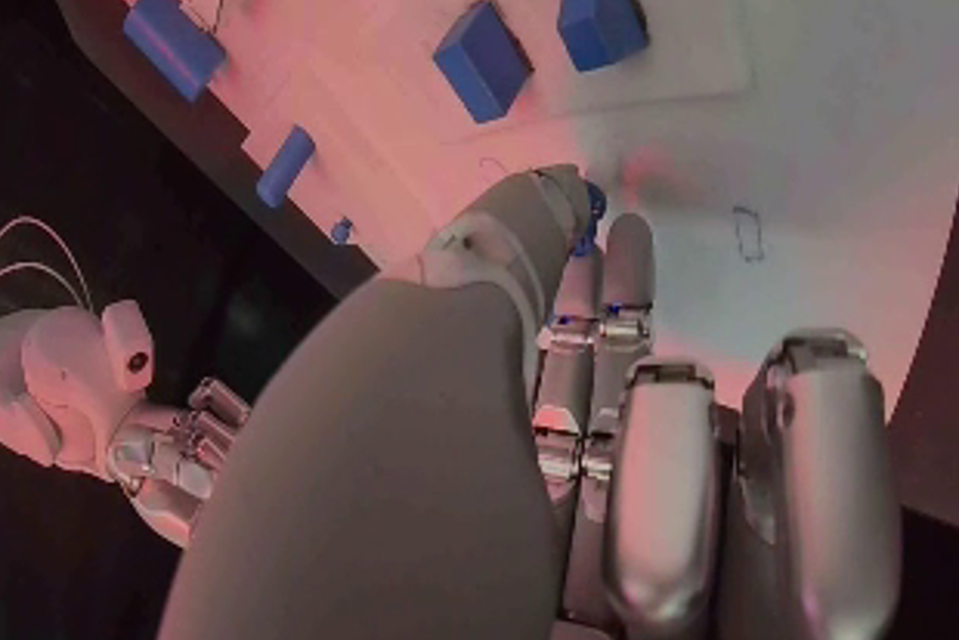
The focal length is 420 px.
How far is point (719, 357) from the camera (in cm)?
17.3
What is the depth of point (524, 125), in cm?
12.9
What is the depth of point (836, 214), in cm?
8.5
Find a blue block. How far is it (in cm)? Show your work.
Location: (477, 57)
Endpoints: (456, 22), (511, 104)
Size in the image = √((511 − 456)² + (104 − 22)²) = 99 px
Actual size ≈ 2.2 cm
Depth = focal length × actual size ÷ size in the image = 420 × 2.2 ÷ 99 = 9.3 cm
